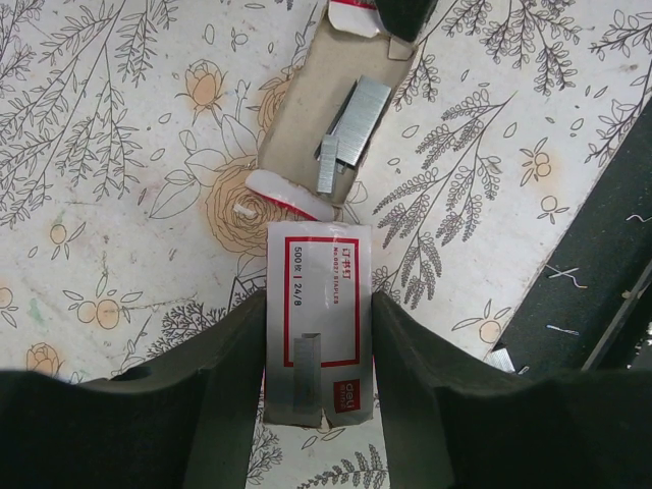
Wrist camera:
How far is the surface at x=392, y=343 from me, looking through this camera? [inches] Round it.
approx. 4in

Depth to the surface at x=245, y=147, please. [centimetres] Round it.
approx. 16cm

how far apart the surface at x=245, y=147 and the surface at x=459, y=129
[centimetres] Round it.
approx. 9cm

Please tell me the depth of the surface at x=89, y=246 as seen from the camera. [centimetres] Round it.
approx. 17cm

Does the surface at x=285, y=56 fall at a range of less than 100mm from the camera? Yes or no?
no

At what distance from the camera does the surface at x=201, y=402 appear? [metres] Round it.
approx. 0.07m

